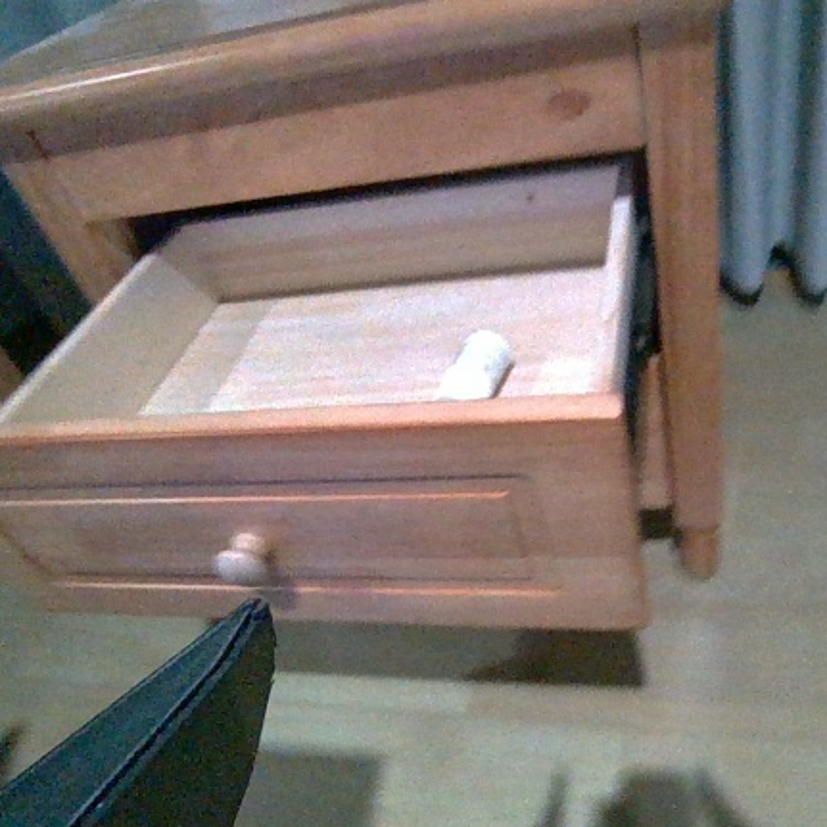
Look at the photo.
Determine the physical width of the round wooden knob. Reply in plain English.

For the round wooden knob, the width is 1.0 inches.

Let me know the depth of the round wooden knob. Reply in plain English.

The range from the camera to the round wooden knob is 14.0 inches.

